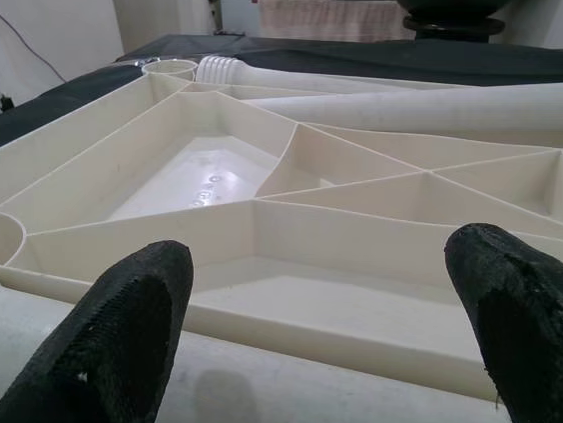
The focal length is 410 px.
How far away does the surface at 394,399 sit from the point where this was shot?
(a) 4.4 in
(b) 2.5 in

(a)

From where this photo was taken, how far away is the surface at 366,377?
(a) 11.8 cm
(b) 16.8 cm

(a)

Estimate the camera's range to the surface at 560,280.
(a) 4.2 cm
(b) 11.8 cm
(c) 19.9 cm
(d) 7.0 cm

(d)

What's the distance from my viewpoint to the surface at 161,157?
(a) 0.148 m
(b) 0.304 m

(b)

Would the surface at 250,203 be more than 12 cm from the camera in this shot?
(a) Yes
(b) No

(a)

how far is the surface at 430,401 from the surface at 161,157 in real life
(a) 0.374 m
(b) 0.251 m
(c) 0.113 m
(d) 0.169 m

(b)

